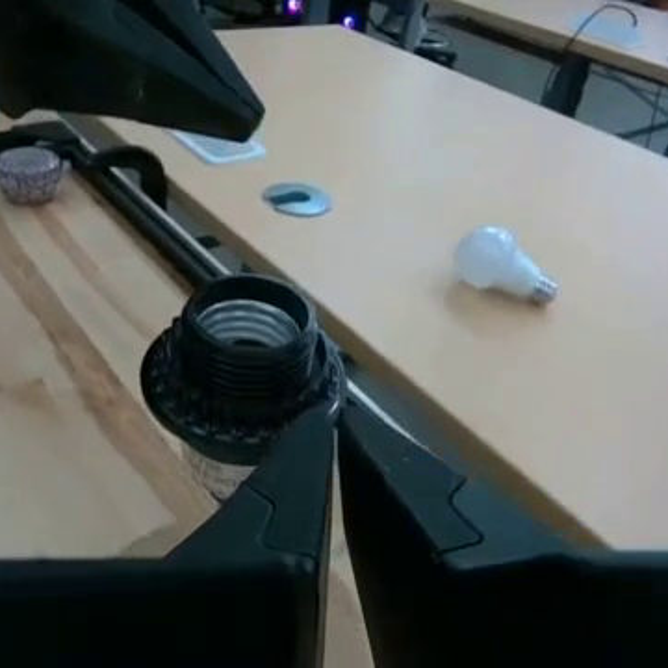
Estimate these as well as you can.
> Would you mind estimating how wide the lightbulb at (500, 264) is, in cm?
4.8 cm
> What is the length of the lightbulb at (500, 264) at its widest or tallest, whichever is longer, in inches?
3.1 in
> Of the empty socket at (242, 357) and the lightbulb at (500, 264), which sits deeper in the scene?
the lightbulb
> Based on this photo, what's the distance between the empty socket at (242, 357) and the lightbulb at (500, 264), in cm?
45.8 cm
